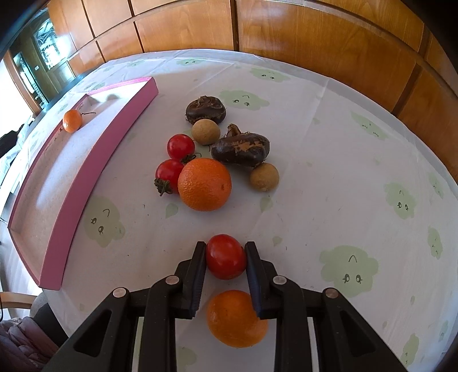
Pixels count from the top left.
Q1. How broad is the small yellow fruit at 264,177, in cm?
A1. 2.3

Q2. How wide do my fingers need to spread to hold the cherry tomato at 225,255, in cm?
A2. 2.5

Q3. What's the mandarin at 204,181's width, in cm?
A3. 3.8

